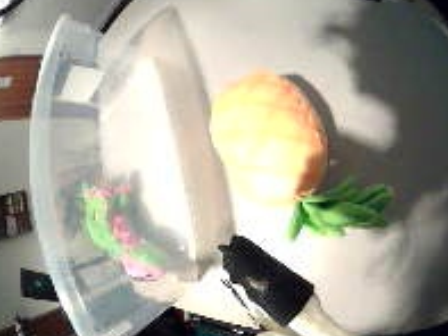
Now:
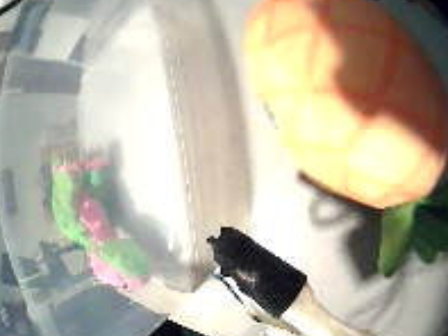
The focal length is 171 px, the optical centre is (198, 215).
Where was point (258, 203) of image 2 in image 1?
[242, 208]
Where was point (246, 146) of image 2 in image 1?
[229, 167]
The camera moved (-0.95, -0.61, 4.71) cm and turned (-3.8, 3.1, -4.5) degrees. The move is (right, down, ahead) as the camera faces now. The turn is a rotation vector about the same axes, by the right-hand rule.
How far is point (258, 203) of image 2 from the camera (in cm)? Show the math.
Same point in image 1: (242, 208)
Lens distortion: small
Without the rotation = (242, 208) rotated by (3.8, -3.1, 4.5) degrees = (233, 200)
Shift in x = 233 − 258 = -25 px
Pixels from centre = 233 − 198 = 35 px
Depth = (focal length × move right − pixels from centre × move ahead) ÷ shift = (171 × (-0.95) − 35 × 4.71) ÷ (-25) = (-162.45 − 164.85) ÷ (-25) = -327.3 ÷ (-25) = 13.1 cm
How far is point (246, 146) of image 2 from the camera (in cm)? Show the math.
Same point in image 1: (229, 167)
Lens distortion: too large to triangulate
Depth ≈ 12.3 cm
